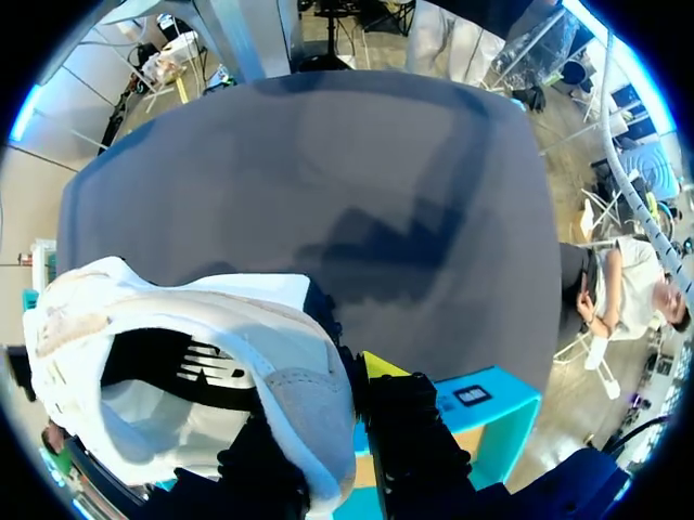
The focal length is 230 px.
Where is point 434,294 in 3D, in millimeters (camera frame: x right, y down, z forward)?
(149, 48, 361)

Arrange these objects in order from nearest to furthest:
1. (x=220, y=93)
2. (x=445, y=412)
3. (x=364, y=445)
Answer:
(x=364, y=445) < (x=445, y=412) < (x=220, y=93)

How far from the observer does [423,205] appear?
1.185ft

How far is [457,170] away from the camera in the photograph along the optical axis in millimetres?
365

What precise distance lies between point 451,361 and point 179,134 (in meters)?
0.725

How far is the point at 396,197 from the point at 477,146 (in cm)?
23.0

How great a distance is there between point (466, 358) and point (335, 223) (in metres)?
0.341

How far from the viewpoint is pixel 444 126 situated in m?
0.365

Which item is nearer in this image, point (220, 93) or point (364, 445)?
point (364, 445)

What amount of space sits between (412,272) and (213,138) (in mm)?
454

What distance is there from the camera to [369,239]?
0.357m

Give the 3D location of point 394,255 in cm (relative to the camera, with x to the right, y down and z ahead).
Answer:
(7.8, -1.6, 35.9)

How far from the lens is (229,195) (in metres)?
0.349

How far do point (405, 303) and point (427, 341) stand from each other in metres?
0.082

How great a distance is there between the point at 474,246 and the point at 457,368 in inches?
9.01

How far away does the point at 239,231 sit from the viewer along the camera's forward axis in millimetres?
349

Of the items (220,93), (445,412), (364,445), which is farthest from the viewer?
(220,93)

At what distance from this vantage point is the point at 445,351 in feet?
1.182

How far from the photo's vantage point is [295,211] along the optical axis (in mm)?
353

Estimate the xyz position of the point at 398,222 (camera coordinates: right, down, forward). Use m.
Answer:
(0.086, -0.069, 0.359)

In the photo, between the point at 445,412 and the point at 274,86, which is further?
the point at 274,86

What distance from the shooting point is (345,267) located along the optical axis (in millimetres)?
355

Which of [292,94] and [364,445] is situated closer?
[364,445]
